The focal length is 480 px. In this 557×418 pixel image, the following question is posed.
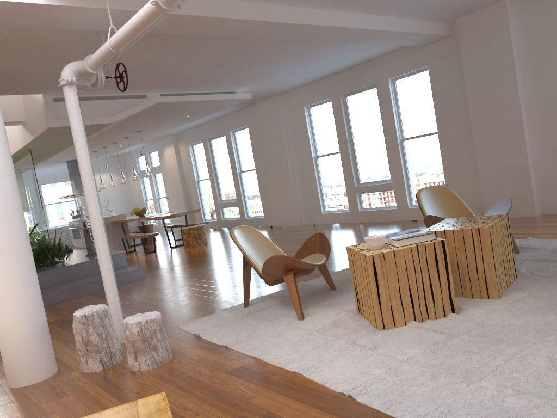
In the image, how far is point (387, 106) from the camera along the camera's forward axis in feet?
26.0

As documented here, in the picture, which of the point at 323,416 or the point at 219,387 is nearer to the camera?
the point at 323,416

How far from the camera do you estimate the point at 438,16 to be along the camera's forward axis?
6.34 meters

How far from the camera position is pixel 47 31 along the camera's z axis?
420 cm

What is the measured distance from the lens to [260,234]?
4417 millimetres

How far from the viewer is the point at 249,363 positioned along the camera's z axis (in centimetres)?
303

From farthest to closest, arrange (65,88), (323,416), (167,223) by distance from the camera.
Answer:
(167,223), (65,88), (323,416)

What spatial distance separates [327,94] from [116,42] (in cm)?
597

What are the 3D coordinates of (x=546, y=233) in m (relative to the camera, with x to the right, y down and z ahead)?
(2.89, 0.27, 5.19)

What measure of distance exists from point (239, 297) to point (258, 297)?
0.26 metres

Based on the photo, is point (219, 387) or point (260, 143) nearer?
point (219, 387)

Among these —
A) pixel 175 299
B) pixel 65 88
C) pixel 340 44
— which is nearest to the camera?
pixel 65 88

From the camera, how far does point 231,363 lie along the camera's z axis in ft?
10.1

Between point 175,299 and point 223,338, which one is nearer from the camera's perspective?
point 223,338

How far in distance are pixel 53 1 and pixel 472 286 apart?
3.67 metres

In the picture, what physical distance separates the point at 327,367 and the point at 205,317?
5.77 ft

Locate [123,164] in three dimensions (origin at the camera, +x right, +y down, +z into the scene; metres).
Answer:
(-5.33, -1.54, 16.60)

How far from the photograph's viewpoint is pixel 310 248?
14.4ft

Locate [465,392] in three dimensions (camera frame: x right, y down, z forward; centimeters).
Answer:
(85, 83, 219)

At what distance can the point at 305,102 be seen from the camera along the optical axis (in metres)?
9.37

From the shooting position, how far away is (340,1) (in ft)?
16.6

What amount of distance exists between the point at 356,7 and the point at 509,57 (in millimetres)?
2272

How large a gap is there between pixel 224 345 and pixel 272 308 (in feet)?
2.60
